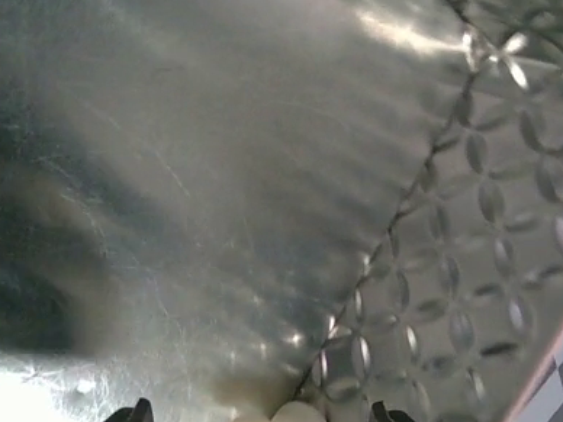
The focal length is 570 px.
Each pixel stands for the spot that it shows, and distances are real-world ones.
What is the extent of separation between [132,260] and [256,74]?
0.039 meters

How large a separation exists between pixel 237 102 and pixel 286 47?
0.044 ft

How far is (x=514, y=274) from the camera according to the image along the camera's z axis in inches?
4.43

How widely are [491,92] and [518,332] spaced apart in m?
0.053

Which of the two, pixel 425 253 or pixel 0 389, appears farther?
pixel 425 253

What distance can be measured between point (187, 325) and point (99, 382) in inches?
0.78

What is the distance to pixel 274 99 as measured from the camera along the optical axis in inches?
4.14

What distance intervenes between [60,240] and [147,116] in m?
0.024

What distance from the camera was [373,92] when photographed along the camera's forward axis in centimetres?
11.9

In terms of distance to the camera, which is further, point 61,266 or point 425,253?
point 425,253

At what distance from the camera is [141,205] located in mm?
97

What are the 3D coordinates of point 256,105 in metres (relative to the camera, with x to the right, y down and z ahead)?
(-0.005, -0.019, 0.103)

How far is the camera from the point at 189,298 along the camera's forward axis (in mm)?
110

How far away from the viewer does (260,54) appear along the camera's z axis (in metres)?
0.100

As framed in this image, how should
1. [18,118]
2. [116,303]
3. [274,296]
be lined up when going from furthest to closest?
[274,296] > [116,303] > [18,118]

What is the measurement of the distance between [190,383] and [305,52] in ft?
0.233

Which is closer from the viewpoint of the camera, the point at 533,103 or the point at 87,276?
the point at 87,276

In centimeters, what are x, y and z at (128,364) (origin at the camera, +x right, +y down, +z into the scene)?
(-3.0, 3.0, 10.7)

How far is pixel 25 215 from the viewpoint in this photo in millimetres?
86

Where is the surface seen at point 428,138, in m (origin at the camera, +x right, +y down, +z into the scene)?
(0.034, -0.017, 0.134)

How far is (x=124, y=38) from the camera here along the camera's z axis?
85 mm

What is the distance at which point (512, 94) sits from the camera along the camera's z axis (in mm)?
123

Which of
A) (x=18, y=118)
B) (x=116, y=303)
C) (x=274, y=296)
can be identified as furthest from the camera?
(x=274, y=296)
